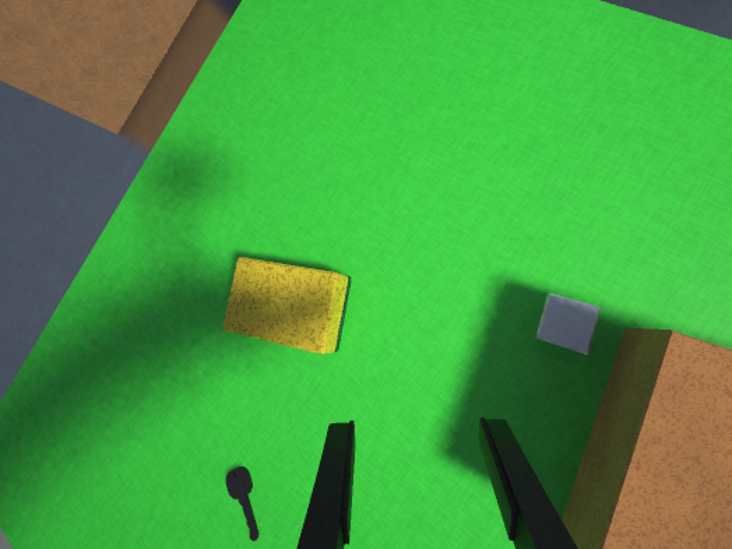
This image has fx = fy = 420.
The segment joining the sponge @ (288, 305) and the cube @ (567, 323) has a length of 193 millimetres.
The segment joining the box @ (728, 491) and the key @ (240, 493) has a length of 313 millimetres.
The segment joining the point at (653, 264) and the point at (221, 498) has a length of 366 millimetres.
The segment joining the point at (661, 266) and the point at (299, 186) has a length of 275 millimetres.
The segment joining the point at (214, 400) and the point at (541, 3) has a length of 414 millimetres.
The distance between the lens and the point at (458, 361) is 301 millimetres.
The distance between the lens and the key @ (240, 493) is 348 millimetres.
